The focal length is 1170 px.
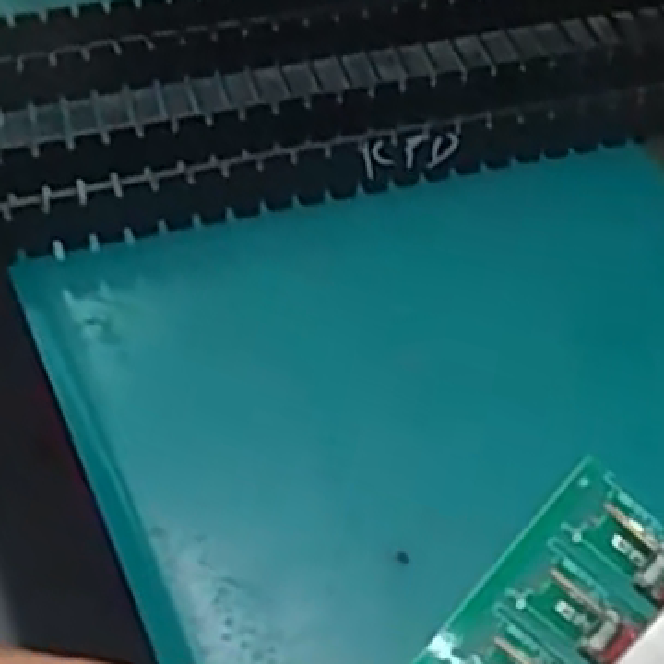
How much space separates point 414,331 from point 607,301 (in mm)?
89

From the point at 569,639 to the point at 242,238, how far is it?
340mm

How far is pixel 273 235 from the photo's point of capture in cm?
54.3

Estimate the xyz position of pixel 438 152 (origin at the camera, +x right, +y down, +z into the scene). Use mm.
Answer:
(49, -83, 538)

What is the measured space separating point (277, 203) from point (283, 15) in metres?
0.114

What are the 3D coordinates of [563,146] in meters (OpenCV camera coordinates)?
(0.111, -0.089, 0.556)

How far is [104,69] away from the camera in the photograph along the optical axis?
0.581 m

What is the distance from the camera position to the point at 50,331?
507 millimetres

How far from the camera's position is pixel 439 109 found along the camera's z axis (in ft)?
1.794

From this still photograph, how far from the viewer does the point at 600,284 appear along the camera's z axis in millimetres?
532

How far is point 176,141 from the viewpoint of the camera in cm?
53.3

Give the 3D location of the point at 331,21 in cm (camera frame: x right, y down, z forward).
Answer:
(0.0, -15.8, 59.6)

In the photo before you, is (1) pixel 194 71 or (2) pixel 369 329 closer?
(2) pixel 369 329

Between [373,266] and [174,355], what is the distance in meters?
0.100

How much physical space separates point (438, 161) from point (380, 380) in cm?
10.8

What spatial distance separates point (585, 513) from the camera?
0.226 m

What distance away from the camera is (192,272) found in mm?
533

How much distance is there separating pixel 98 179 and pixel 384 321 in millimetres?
142

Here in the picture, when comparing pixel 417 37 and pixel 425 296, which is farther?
pixel 417 37

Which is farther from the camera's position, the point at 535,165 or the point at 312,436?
the point at 535,165

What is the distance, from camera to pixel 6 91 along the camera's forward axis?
1.879ft
